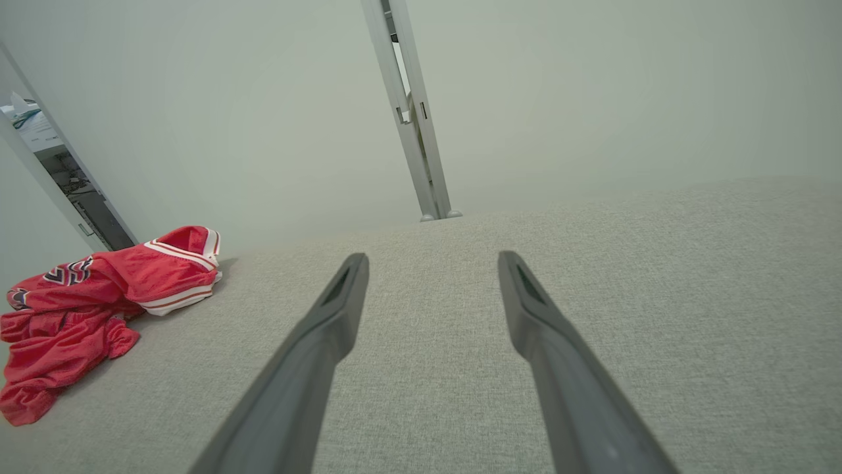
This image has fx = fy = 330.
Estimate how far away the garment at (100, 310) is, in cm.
41.3
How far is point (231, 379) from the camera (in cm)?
29.7
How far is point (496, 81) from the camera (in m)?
0.648
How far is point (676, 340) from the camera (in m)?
0.221
